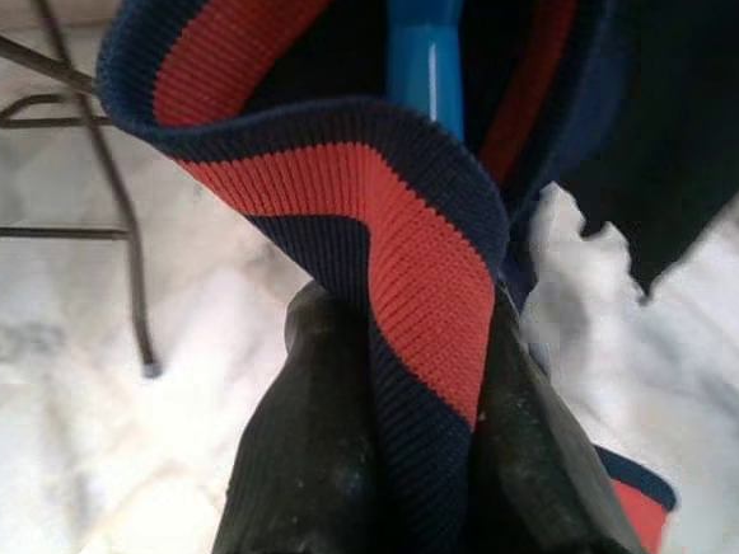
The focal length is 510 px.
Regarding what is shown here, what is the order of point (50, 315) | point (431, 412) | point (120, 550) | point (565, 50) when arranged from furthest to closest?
point (50, 315) > point (120, 550) > point (565, 50) > point (431, 412)

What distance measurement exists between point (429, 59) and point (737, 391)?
0.80 metres

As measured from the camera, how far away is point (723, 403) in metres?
0.68

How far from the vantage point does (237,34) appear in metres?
0.07

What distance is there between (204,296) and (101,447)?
0.27 metres

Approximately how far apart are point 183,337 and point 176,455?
0.18m

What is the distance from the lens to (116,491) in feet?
2.35

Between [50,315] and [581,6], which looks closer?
[581,6]

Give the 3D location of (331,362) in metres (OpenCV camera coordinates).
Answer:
(-0.005, 0.010, 0.061)

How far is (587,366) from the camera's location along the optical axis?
71.4 cm

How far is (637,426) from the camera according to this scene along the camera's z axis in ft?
2.21

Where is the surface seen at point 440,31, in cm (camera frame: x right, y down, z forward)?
(1.1, -3.7, 7.6)

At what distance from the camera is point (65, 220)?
0.91 m

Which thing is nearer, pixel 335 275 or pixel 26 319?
pixel 335 275

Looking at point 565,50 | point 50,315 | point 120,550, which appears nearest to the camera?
point 565,50

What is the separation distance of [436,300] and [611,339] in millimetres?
758

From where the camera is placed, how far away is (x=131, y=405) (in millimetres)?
761

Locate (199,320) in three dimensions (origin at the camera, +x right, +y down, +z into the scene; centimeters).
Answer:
(-27.2, 7.1, 80.0)

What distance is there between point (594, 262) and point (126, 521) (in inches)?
30.84

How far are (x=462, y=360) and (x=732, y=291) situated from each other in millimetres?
867

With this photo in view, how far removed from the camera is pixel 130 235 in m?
0.76

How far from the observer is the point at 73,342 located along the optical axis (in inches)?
32.19

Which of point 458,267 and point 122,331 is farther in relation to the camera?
point 122,331
